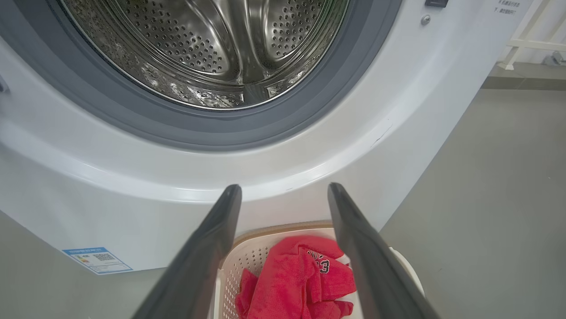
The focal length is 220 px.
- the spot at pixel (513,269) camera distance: 462 millimetres
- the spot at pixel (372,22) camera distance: 189 millimetres
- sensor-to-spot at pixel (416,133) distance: 271 millimetres
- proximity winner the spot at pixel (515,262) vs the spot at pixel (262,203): the spot at pixel (262,203)
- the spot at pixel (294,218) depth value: 367 millimetres
